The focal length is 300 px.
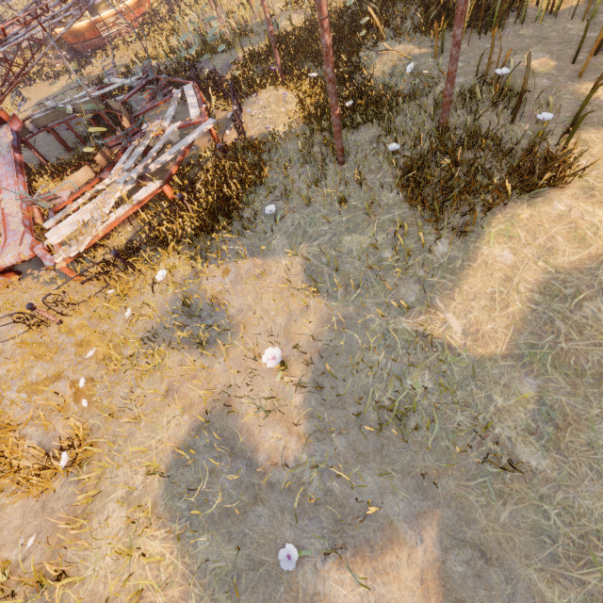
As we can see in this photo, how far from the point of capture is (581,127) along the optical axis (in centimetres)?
557

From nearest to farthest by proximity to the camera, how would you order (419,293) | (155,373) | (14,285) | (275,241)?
(419,293), (155,373), (275,241), (14,285)

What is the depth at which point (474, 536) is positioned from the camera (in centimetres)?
322

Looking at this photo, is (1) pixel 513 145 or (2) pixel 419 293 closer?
(2) pixel 419 293

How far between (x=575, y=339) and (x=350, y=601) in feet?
13.4

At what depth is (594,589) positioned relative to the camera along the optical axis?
276cm

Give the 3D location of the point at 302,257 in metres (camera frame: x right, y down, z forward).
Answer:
(0.03, -0.78, 5.38)

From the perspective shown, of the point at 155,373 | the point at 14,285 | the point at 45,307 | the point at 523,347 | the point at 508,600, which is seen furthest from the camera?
the point at 14,285

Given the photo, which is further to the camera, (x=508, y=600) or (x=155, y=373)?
(x=155, y=373)

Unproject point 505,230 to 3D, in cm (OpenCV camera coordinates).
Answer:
(324, -113, 479)

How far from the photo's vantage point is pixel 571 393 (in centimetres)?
355

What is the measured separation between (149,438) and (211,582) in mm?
2106

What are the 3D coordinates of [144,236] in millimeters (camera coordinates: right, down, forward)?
(-3921, -1637, 7535)

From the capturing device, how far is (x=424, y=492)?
3.57 meters

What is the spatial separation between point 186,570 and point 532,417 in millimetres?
4601

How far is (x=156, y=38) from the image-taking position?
60.4 ft

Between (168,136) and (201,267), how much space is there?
546cm

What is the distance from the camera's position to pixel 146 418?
4.83 meters

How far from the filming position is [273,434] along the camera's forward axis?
4.48 meters

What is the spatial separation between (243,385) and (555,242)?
5.29m

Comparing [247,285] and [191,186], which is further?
[191,186]

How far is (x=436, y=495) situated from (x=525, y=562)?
90 cm

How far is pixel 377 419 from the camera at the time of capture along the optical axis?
4.11 metres
